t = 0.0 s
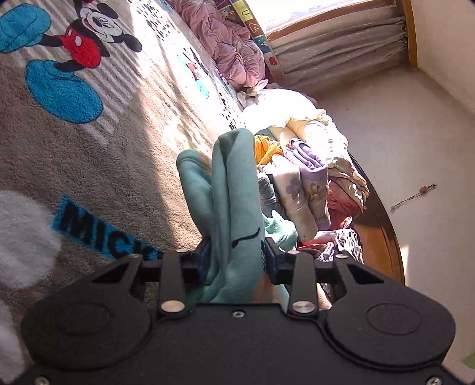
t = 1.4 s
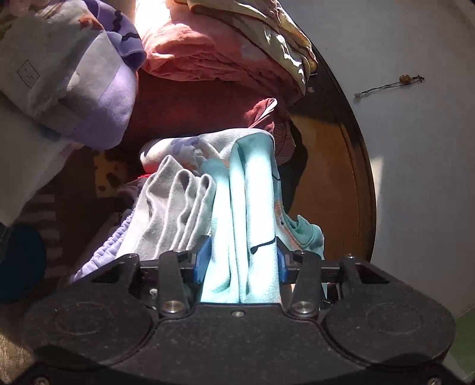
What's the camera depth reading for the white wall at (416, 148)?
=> roughly 26.2 inches
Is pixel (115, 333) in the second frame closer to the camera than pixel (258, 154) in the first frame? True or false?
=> true
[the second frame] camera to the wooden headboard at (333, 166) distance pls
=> roughly 27.7 inches
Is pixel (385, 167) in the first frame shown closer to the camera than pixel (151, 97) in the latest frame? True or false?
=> false
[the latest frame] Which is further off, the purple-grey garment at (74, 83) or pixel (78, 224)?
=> pixel (78, 224)
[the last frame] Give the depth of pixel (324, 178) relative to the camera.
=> roughly 27.4 inches
